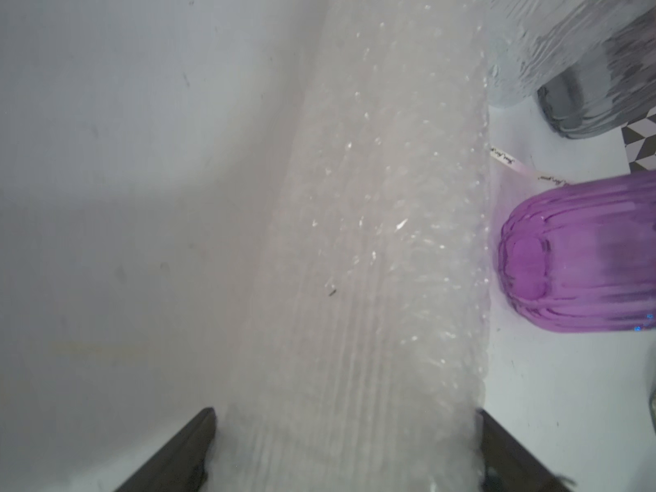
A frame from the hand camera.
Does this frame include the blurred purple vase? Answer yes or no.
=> yes
